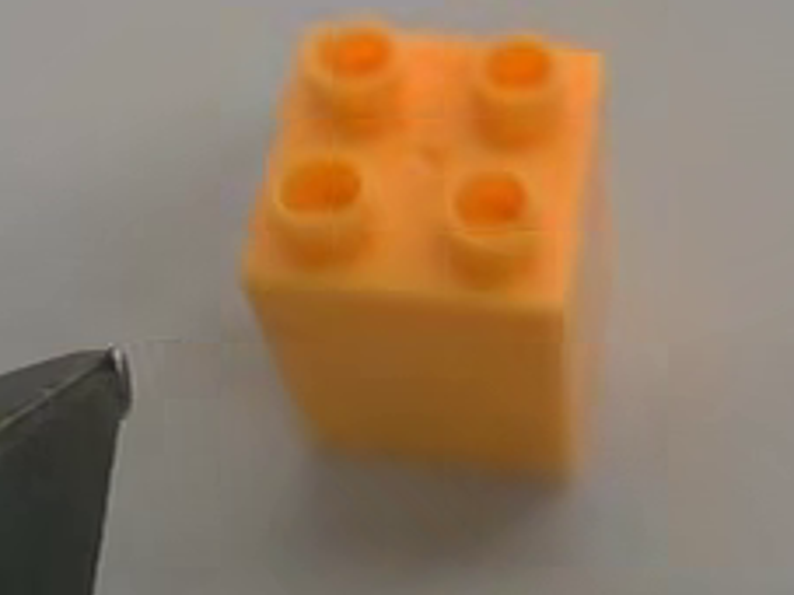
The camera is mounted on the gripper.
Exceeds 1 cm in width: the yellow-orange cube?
Yes
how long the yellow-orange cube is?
About 4.3 cm
